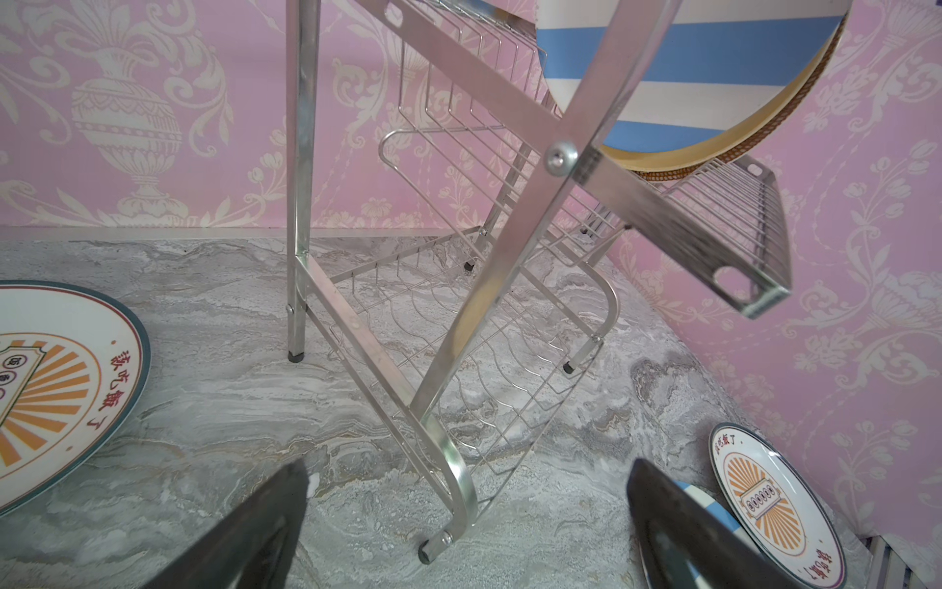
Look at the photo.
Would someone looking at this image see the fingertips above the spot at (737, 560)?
Yes.
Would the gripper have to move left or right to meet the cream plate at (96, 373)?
Left, judging by the image.
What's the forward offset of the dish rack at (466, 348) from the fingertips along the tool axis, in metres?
Close to 0.074 m.
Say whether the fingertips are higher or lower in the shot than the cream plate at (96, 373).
In the shot, the fingertips appear lower than the cream plate at (96, 373).
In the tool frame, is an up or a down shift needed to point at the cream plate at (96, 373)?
It's down.
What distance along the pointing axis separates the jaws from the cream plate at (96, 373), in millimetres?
About 162 mm along the axis.
